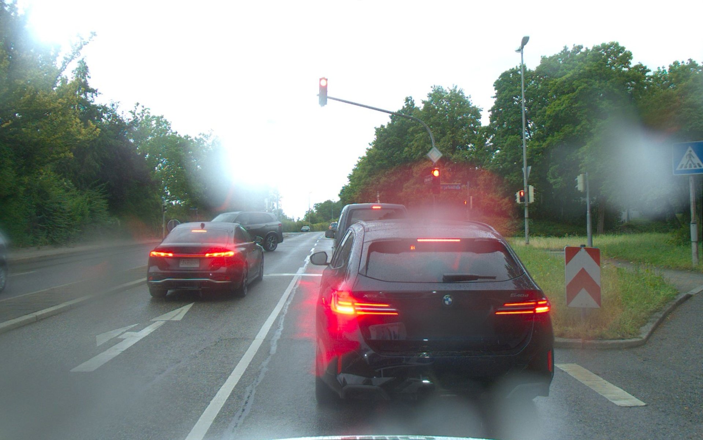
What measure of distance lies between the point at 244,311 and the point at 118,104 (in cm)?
3649

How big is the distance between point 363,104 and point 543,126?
30.9m

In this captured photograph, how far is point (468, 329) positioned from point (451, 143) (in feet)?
181

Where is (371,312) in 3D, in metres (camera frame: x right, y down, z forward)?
(0.10, 0.66, 4.24)

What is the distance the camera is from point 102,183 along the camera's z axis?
39.7 m

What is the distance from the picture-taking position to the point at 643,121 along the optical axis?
1826cm

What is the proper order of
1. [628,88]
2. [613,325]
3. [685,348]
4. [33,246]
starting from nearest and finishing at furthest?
[685,348]
[613,325]
[33,246]
[628,88]

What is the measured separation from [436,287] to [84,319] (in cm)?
705

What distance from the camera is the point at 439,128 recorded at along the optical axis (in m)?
59.4

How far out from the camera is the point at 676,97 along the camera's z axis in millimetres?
18126

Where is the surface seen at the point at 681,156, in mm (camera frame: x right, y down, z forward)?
(8752, -1547, 15946)

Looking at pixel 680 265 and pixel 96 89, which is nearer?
pixel 680 265

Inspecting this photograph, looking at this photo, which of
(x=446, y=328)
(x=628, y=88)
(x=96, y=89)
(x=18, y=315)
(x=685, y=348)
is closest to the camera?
(x=446, y=328)

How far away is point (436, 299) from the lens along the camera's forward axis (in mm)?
4177

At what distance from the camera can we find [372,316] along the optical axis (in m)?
4.13

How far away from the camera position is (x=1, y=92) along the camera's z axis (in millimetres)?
27291

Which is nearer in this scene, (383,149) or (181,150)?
(383,149)

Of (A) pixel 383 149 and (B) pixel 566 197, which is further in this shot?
(A) pixel 383 149

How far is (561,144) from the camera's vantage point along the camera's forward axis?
2011 inches

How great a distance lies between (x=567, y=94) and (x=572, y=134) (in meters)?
4.83

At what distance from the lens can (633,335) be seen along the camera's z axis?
733cm

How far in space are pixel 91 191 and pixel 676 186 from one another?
32197 mm

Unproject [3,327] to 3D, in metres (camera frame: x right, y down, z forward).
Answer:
(-4.81, 1.44, 8.04)
